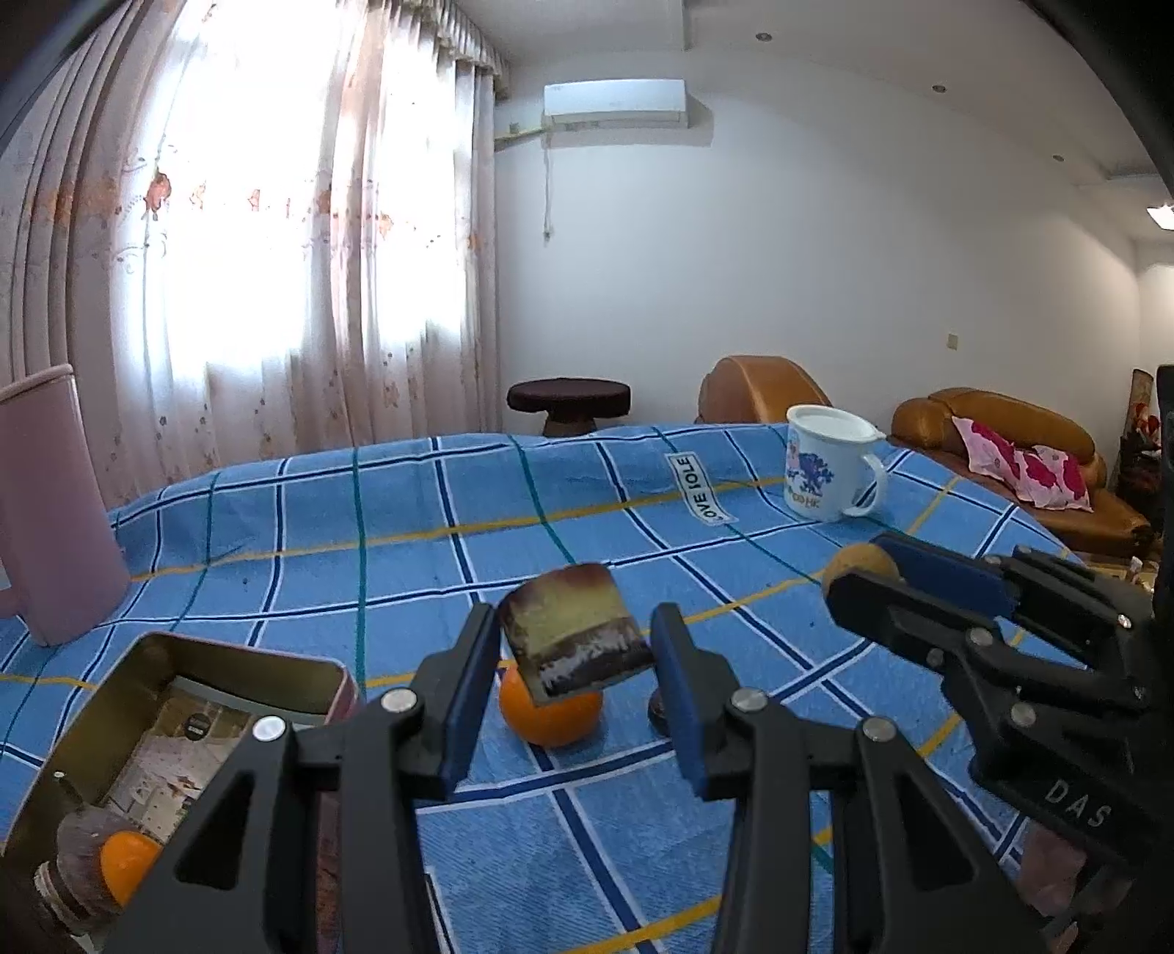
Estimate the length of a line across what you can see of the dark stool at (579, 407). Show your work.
True span ≈ 56.9 cm
Endpoints: (509, 407), (629, 407)
Span in the image = 629 - 509 = 120 px
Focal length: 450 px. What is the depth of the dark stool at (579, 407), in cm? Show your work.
Depth = focal length * true span / span in the image = 450 * 56.9 / 120 = 213.4 cm
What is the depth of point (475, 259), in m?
2.05
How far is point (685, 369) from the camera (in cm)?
237.3
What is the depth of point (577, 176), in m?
2.06
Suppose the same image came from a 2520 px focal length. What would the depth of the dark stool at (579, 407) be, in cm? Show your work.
Depth = focal length * true span / span in the image = 2520 * 56.9 / 120 = 1194.9 cm
